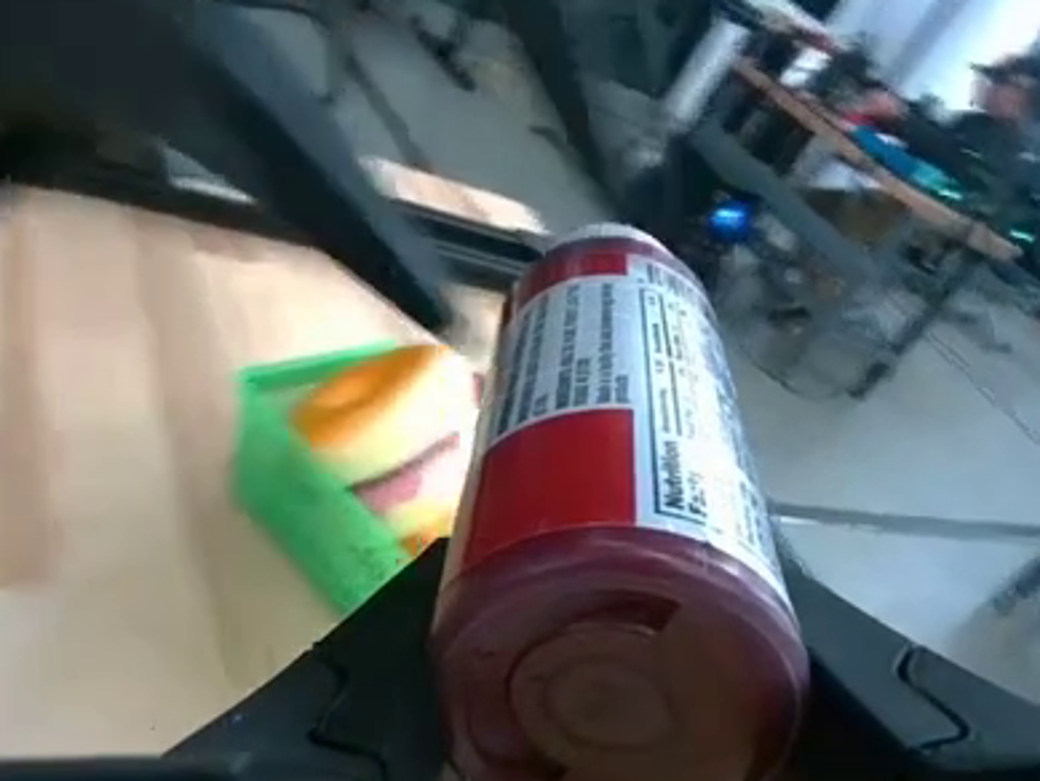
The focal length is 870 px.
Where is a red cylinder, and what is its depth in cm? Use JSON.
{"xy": [621, 664], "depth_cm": 7.4}
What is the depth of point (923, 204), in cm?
306.4
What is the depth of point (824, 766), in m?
0.070
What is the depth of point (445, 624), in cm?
7.5
